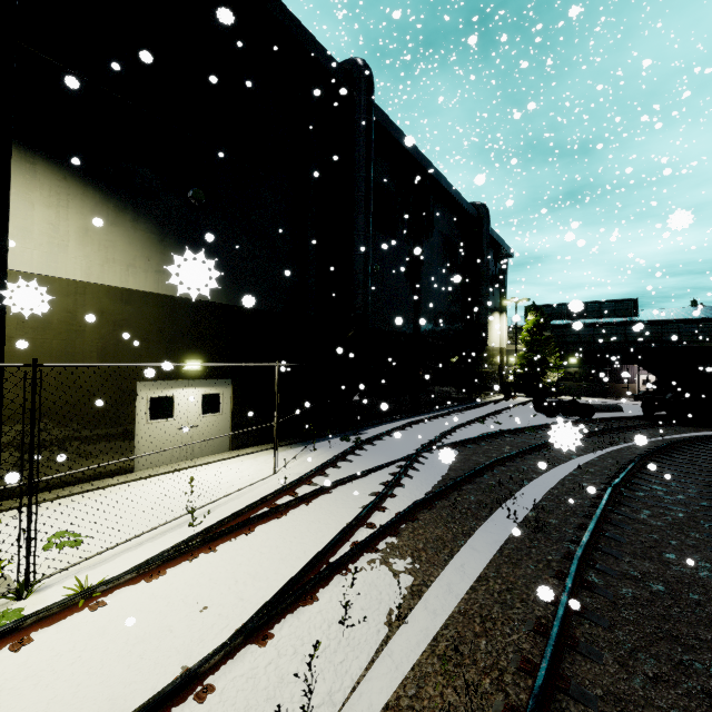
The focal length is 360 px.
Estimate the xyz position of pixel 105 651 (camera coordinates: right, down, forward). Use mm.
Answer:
(-2597, 3058, 3686)

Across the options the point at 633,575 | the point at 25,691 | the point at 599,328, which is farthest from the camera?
the point at 599,328

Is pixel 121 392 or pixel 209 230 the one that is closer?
pixel 121 392

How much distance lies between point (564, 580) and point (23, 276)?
38.7ft

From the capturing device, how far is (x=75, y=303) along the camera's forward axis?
340 inches

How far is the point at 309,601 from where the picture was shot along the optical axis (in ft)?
14.7

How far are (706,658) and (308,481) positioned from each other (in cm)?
691

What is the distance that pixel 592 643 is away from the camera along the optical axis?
3.97 metres

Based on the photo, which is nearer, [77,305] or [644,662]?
[644,662]

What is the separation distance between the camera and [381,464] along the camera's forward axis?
9.98m

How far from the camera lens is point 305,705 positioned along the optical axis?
2984 mm

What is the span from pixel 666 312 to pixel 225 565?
49.5 m

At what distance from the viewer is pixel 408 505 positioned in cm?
716

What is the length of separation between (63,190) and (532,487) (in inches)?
543

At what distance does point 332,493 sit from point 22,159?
33.2 feet

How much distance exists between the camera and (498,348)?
126ft

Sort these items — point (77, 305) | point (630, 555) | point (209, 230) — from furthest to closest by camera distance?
1. point (209, 230)
2. point (77, 305)
3. point (630, 555)

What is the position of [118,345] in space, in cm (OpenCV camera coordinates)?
(-627, -28, 939)

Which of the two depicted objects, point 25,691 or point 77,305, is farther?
point 77,305

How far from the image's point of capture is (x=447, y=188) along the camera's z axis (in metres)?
24.4

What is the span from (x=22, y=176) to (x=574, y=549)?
1334 cm

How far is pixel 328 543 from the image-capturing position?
18.2 ft

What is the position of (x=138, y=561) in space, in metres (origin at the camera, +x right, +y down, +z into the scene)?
(-3.26, 3.08, 5.34)
